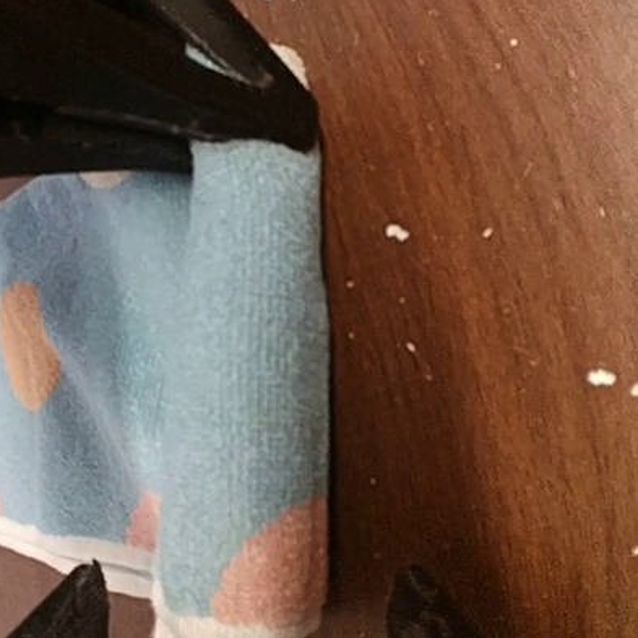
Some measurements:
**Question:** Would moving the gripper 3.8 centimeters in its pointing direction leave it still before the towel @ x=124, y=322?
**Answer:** yep

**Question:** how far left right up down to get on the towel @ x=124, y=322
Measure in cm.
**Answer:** left by 3 centimeters; up by 3 centimeters

